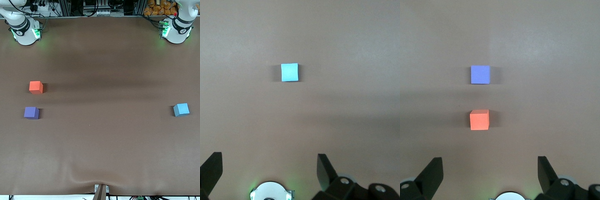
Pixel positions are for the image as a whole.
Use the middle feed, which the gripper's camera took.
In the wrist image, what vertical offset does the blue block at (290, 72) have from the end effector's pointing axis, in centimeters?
13.0 up
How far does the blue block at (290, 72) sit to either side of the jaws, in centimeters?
4.5 right
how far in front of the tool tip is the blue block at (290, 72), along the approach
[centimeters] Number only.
41.6
